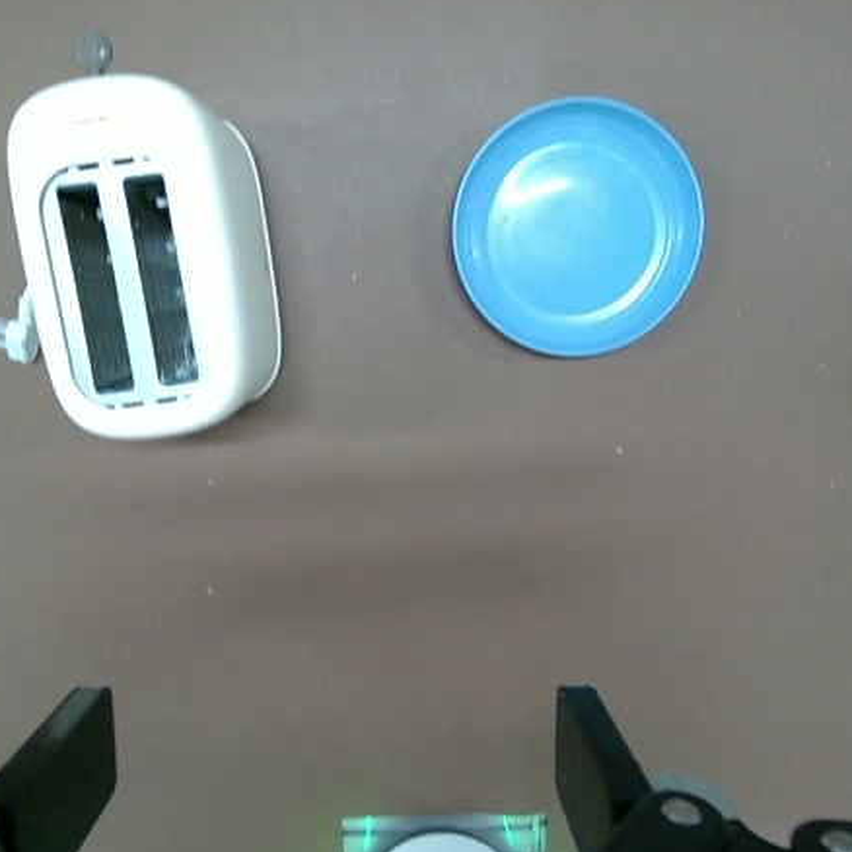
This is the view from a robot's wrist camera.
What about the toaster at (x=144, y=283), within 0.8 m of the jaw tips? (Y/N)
Y
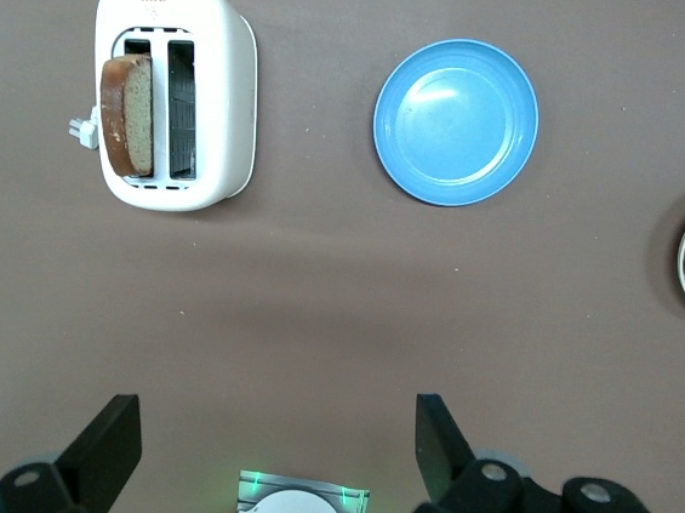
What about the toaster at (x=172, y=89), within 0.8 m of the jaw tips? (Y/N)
Y
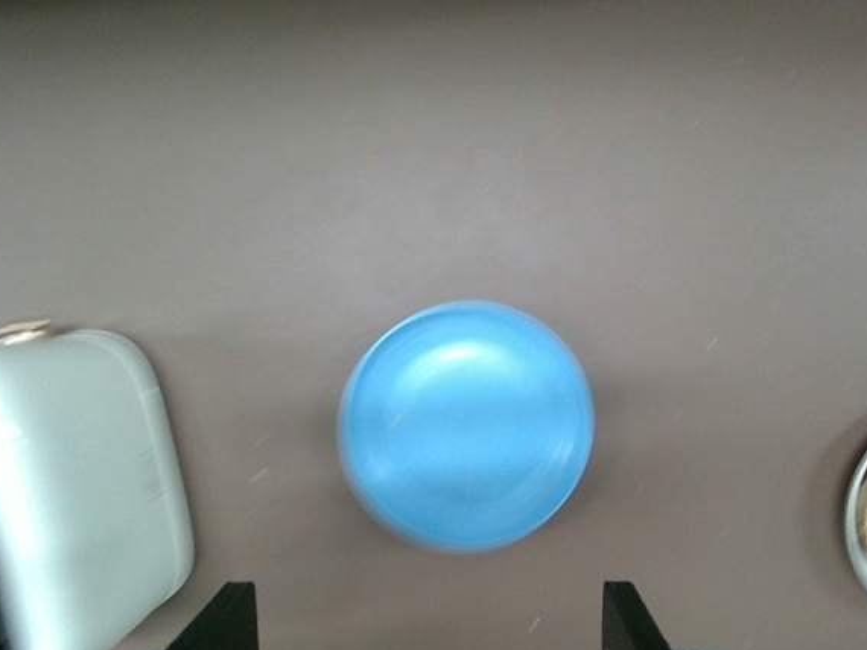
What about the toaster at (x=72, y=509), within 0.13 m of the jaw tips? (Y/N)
N
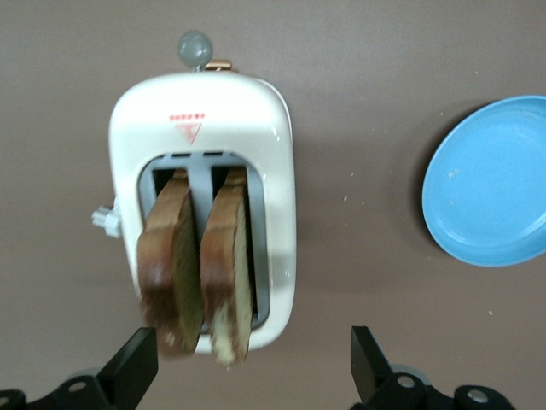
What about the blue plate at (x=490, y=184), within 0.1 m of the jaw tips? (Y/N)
N
